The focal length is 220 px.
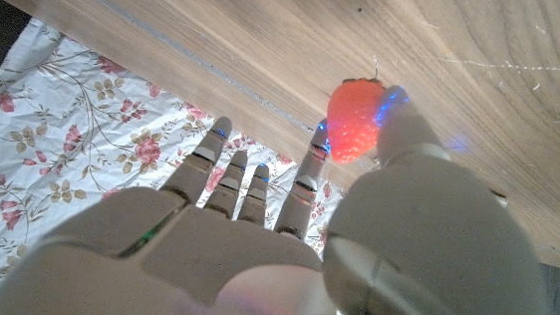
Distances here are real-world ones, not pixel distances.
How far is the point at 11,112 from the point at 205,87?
0.404 m

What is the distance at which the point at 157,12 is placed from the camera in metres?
0.275

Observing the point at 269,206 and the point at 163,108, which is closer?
the point at 163,108

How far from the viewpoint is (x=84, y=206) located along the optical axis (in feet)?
1.567

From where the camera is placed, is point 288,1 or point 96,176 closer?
point 288,1

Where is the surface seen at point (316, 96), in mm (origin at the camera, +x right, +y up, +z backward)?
(48, 76, -307)

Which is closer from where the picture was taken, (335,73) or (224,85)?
(335,73)

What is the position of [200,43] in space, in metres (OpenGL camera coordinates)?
(-0.106, 0.139, -0.299)

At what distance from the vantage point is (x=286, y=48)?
24.5cm

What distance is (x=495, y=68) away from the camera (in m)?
0.178

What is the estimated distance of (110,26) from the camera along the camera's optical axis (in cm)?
35.4

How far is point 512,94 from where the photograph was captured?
193 millimetres

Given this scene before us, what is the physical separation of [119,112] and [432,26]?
0.597 metres

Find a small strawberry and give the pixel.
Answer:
[351,132]

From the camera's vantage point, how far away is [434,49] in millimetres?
183

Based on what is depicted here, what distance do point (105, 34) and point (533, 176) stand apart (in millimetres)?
665

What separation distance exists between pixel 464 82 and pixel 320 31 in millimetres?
130

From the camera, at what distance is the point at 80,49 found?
0.493m
